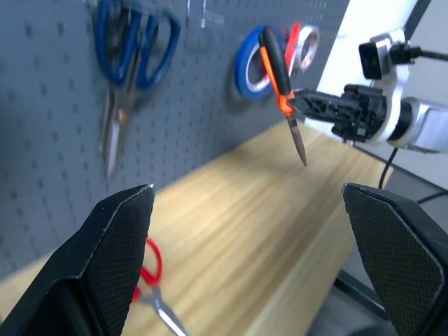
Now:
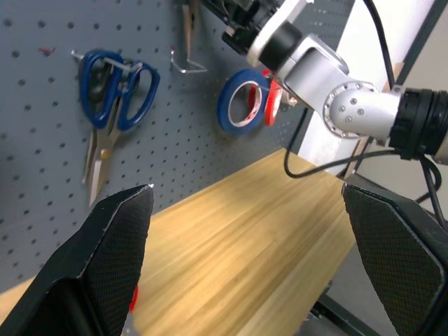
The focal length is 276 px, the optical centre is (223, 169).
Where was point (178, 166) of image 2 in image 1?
[191, 135]
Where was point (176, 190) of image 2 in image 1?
[189, 160]
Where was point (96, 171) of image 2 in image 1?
[115, 139]
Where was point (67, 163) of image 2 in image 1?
[81, 129]
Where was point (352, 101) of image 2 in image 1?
moved
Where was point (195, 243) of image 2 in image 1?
[214, 214]
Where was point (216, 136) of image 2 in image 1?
[229, 103]
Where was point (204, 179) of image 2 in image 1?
[216, 149]
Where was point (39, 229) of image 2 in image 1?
[54, 203]
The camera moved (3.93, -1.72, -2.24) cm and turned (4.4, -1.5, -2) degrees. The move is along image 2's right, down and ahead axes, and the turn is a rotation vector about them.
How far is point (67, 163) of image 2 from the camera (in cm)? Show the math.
In image 1: (81, 129)
Lens distortion: small
Without the rotation = (81, 129) rotated by (-4.4, 1.5, 2) degrees = (92, 146)
Shift in x = 92 - 67 = 25 px
Pixels from centre = 92 - 223 = -131 px
Depth = (focal length * move right - pixels from centre * move ahead) / shift = (276 * 3.93 - (-131) * (-2.24)) / 25 = (1084.68 - 293.44) / 25 = 791.24 / 25 = 31.6 cm
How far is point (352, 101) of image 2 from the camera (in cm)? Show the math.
In image 1: it moved, so can't triangulate
Estimated depth ≈ 26.9 cm
